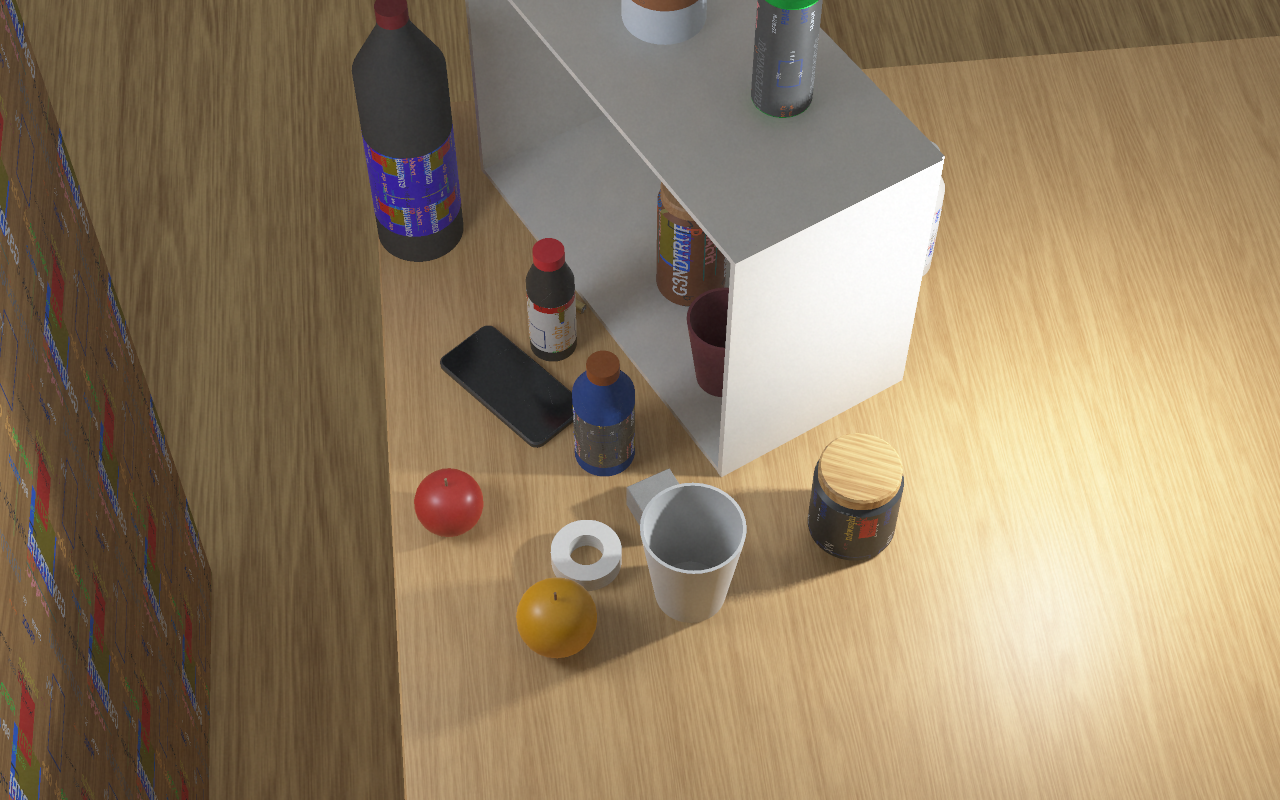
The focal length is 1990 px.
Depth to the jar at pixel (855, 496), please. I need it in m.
The depth is 1.74 metres.

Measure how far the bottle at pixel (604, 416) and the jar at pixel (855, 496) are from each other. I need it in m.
Somewhere around 0.24 metres.

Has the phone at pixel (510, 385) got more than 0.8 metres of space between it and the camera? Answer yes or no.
yes

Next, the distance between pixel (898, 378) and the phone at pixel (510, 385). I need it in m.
Around 0.38 metres.

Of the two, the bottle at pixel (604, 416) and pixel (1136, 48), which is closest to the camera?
The bottle at pixel (604, 416), by the look of it.

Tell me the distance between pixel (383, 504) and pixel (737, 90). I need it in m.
Estimated: 1.39 metres.

